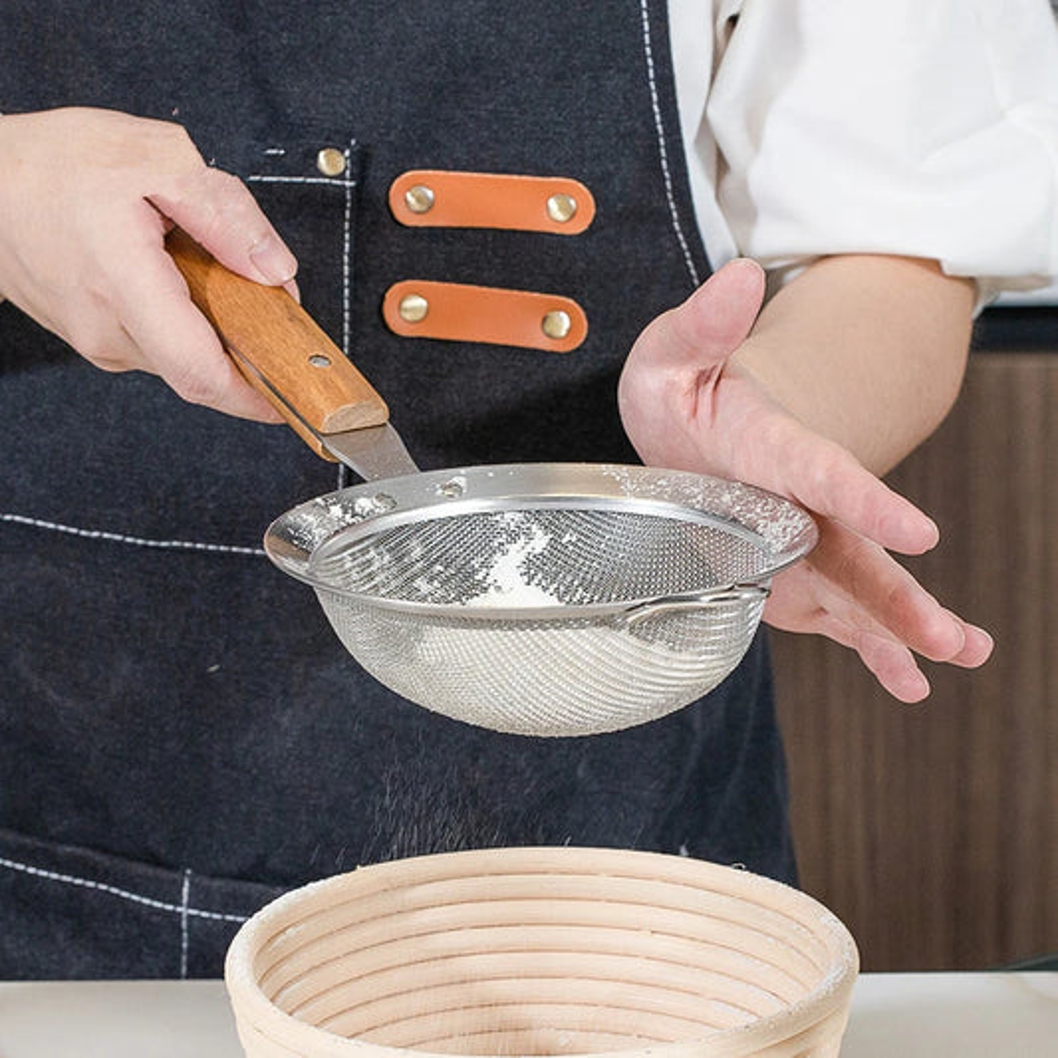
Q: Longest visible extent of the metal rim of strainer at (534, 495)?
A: 17.2 cm.
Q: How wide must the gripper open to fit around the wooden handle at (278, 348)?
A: 2.8 cm.
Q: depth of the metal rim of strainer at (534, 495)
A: 85.4 cm.
